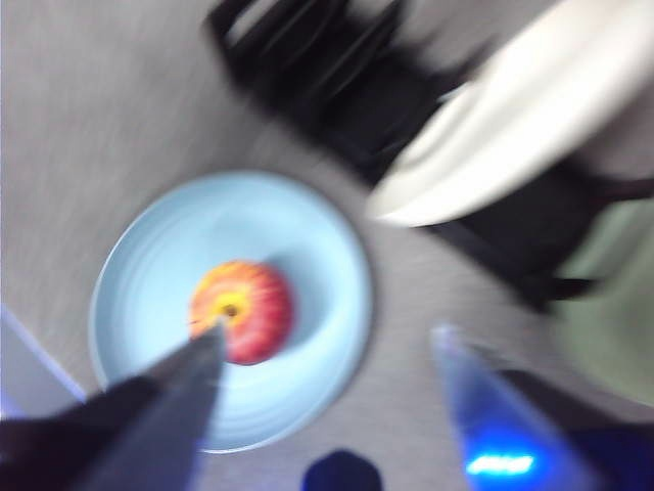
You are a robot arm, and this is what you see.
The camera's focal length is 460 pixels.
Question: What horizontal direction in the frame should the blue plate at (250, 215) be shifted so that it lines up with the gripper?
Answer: right

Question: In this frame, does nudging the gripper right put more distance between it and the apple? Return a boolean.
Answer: True

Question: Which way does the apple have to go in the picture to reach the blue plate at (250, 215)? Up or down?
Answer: up

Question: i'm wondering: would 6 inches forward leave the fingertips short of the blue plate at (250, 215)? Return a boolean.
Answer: True

